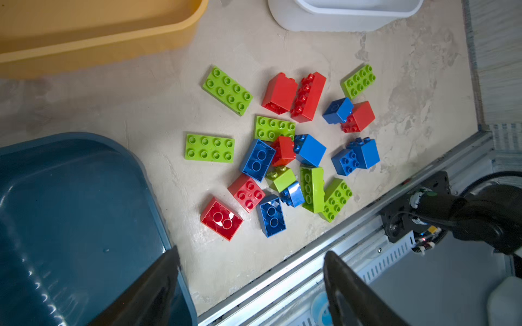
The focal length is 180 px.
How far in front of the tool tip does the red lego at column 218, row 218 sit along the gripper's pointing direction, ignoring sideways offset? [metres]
0.121 m
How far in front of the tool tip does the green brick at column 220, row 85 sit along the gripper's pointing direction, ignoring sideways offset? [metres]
0.194 m
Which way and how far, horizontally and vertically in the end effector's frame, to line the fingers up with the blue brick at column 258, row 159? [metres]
Right 0.007 m, down 0.027 m
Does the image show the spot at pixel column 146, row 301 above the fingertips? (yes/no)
No
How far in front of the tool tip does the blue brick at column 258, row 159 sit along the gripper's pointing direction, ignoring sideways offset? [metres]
0.163 m
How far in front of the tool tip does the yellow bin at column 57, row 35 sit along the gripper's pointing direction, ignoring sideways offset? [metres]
0.167 m
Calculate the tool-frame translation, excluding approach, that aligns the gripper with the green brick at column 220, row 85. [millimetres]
Left 43 mm, up 60 mm
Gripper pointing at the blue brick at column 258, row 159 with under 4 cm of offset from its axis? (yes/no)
Yes
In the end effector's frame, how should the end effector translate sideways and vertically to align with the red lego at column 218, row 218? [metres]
Left 0.046 m, down 0.088 m
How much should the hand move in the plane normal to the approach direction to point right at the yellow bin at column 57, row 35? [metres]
Left 0.209 m, up 0.110 m
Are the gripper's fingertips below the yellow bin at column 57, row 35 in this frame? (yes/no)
Yes
